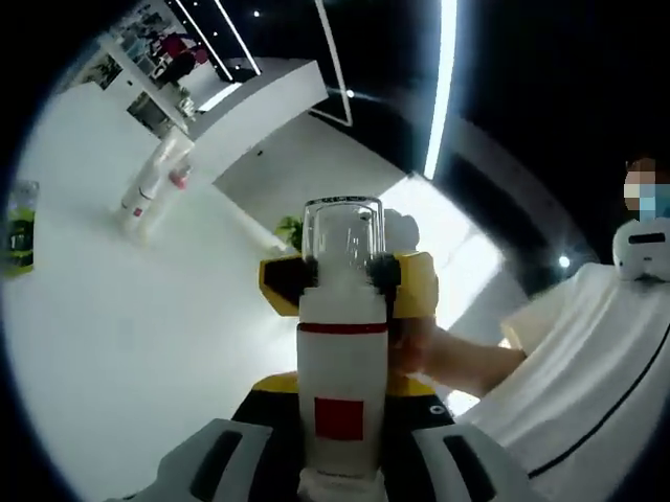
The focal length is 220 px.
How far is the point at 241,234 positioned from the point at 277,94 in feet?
7.675

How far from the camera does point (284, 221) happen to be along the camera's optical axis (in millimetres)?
1200

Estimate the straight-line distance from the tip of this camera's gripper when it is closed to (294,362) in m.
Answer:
0.415

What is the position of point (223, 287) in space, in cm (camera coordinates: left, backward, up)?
(28.0, -45.5, -3.3)

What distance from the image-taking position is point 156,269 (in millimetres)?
268

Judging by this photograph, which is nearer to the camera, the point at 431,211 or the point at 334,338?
the point at 334,338

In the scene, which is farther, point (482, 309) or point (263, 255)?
point (482, 309)

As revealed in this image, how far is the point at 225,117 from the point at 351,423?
9.480 feet

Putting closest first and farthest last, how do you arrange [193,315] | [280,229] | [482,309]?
[193,315] → [280,229] → [482,309]

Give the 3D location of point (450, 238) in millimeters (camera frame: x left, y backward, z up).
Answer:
(-1336, -2574, 430)

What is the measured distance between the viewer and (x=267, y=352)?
0.418 meters

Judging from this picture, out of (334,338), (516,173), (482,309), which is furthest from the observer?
(482,309)

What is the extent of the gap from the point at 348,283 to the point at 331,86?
140.07 inches

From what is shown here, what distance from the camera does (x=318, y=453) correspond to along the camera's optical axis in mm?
64

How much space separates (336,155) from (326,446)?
3.377 m

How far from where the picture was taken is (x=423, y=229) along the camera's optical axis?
261.7 cm

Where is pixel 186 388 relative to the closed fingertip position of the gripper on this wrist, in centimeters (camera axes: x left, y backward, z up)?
(18.4, -6.0, -8.5)

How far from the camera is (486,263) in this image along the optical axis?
2.495 m

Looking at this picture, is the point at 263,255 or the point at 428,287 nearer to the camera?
the point at 428,287

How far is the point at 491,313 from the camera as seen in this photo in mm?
2388

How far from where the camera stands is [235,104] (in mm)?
1787

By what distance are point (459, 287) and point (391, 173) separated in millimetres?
1773

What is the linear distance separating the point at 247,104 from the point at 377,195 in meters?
2.057

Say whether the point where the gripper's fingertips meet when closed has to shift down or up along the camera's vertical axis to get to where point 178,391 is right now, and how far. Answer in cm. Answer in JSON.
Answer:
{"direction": "down", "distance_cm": 8.3}

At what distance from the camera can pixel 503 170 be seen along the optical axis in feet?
5.790

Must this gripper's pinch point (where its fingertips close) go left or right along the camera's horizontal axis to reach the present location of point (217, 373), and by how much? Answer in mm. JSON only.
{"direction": "left", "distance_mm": 178}

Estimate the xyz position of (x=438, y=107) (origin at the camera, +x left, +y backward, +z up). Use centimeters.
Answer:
(-80.7, -140.5, 144.5)
